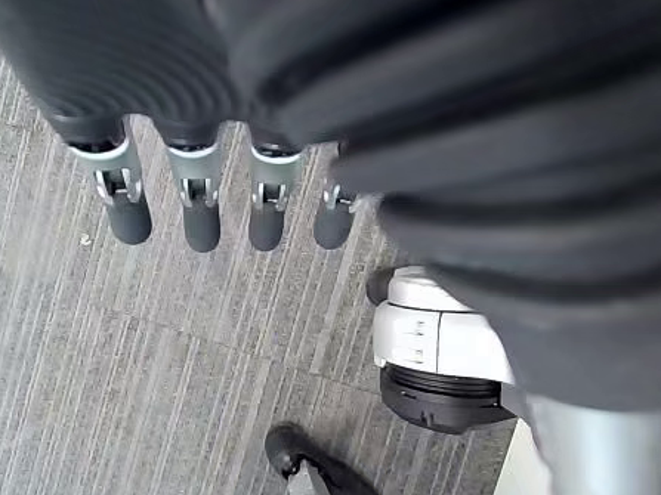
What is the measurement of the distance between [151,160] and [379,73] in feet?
2.065

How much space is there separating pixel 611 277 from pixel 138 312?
0.646 m

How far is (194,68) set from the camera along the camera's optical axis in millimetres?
77

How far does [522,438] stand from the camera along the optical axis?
1.965 feet

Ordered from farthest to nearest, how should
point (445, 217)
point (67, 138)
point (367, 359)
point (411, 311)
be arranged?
point (367, 359) → point (411, 311) → point (67, 138) → point (445, 217)

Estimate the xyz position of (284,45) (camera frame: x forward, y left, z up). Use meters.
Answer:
(0.065, 0.007, 0.029)

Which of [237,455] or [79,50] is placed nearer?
[79,50]

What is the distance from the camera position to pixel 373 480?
24.76 inches

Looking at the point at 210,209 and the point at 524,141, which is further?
the point at 210,209

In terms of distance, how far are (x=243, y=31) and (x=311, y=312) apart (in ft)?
1.875

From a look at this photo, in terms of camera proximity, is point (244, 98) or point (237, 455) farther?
point (237, 455)

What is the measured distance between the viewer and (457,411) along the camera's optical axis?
0.314 metres

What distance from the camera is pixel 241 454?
0.635 meters

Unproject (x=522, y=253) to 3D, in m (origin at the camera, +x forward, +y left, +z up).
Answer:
(0.084, -0.034, -0.001)

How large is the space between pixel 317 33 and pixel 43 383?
758 mm

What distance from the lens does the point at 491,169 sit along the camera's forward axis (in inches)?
2.86

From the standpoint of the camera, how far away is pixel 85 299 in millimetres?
635

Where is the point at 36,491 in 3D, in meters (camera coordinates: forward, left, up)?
(0.653, 0.451, -0.374)

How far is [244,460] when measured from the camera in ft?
2.084

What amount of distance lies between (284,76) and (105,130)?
0.234ft

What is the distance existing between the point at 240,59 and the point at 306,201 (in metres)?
0.548

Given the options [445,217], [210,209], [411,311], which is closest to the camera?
[445,217]

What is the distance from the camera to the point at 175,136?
10.7 cm
